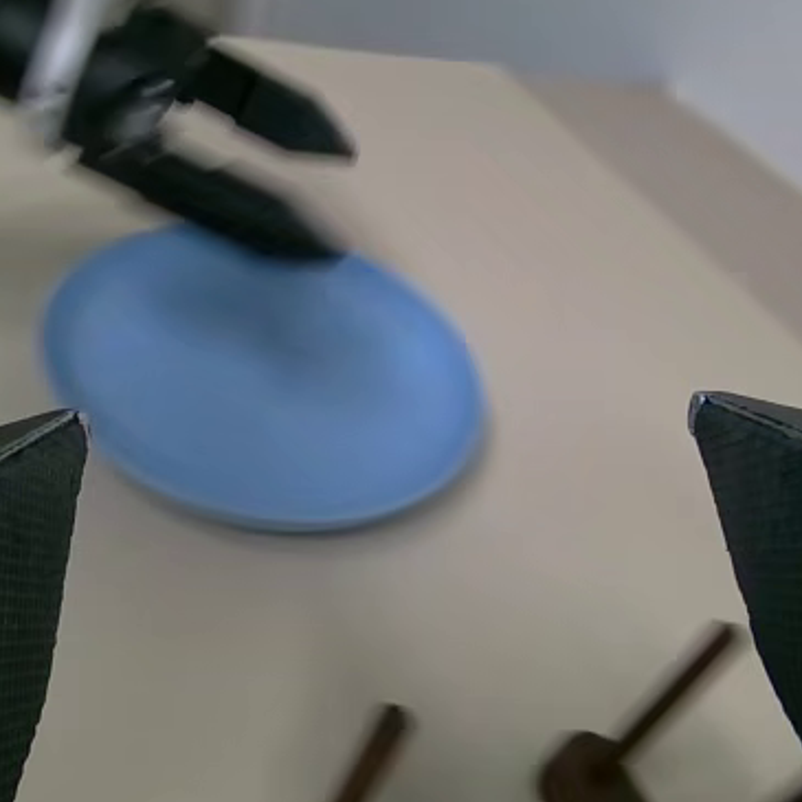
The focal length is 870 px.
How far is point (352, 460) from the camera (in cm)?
35.6
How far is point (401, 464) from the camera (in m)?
0.357
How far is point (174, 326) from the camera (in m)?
0.396
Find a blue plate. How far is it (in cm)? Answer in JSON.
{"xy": [277, 398], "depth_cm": 37.7}
